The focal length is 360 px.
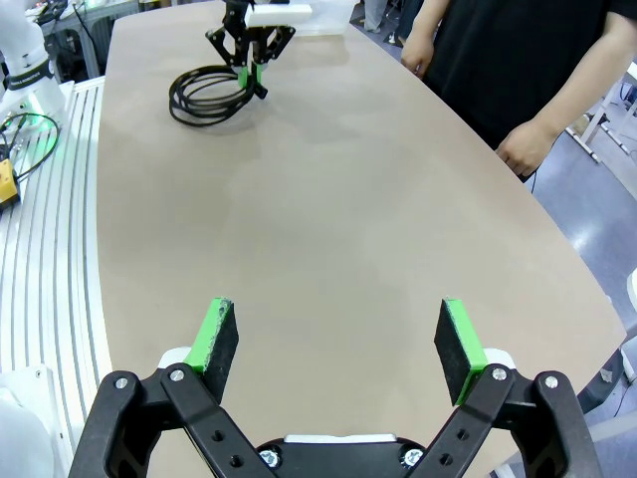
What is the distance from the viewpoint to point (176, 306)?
32.4 centimetres

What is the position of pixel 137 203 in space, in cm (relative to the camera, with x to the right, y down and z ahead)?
(-21.6, -5.3, 38.9)

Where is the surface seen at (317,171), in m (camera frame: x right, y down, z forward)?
(-0.003, -0.098, 0.452)

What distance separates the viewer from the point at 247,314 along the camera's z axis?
330mm

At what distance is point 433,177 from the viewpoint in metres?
0.477

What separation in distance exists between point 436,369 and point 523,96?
1.927 ft

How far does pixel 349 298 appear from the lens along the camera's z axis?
35.3 cm

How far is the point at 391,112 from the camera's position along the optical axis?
0.562 meters

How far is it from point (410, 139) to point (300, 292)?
31.2 centimetres

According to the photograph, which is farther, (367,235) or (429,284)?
(367,235)

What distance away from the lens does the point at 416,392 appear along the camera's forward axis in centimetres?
30.4

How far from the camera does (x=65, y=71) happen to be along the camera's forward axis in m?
1.812

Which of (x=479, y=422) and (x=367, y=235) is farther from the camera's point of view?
(x=367, y=235)

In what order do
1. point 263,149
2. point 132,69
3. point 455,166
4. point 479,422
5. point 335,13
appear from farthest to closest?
point 335,13 > point 132,69 > point 455,166 > point 263,149 > point 479,422

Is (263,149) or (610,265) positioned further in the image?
(610,265)

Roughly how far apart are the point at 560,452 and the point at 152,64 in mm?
773

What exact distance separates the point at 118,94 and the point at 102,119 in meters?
0.079

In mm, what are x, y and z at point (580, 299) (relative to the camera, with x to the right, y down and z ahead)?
(349, 68, 389)

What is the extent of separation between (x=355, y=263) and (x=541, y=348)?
0.776 feet

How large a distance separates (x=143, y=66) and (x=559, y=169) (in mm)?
2603

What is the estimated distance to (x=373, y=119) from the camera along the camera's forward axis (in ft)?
1.774

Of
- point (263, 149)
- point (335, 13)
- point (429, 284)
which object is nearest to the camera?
point (429, 284)

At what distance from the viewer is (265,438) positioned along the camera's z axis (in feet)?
0.876
